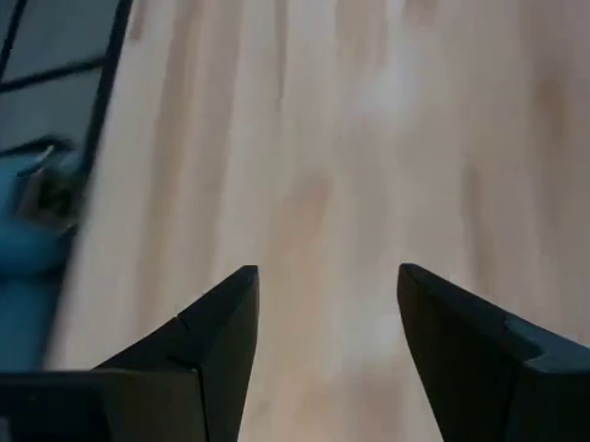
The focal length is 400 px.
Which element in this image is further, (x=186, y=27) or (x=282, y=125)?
(x=186, y=27)

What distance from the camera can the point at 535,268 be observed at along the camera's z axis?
0.759 feet

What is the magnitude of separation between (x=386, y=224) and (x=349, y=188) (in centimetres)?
3.8

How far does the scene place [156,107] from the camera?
1.235ft

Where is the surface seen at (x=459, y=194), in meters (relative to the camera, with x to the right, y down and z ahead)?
(0.108, -0.017, 0.260)

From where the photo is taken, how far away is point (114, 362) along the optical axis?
6.1cm

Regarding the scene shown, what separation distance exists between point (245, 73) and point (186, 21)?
110 millimetres

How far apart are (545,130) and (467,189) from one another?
0.063 meters

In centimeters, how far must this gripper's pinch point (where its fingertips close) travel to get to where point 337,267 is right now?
16.2

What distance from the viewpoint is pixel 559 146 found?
250 millimetres

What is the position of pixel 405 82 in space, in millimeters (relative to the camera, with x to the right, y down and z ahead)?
(83, -105, 301)

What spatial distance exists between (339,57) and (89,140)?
25.2 centimetres

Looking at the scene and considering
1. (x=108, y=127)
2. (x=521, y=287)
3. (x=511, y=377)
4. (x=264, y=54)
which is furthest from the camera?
(x=108, y=127)

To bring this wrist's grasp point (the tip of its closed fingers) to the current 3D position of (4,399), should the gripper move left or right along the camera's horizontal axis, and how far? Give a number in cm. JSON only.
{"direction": "left", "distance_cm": 3.7}

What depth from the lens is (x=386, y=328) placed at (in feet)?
0.809

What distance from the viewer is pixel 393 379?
0.235 metres

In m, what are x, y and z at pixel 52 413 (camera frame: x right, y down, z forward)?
(-0.021, 0.017, 0.035)

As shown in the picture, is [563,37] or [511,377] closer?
[511,377]

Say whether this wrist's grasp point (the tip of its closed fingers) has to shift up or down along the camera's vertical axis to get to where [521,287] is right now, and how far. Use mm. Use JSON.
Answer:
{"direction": "down", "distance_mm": 21}

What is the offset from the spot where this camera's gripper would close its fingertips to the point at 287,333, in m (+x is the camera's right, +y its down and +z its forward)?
(-0.017, 0.056, 0.156)

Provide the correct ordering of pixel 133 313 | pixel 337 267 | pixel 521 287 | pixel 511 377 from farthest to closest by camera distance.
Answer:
pixel 133 313 > pixel 337 267 > pixel 521 287 > pixel 511 377

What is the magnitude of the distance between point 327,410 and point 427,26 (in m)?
0.290

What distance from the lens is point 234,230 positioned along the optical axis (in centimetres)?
30.5

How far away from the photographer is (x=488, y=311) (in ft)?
0.247

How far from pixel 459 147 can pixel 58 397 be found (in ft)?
0.913

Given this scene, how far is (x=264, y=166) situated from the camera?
1.036 feet

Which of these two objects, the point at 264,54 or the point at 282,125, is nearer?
the point at 282,125
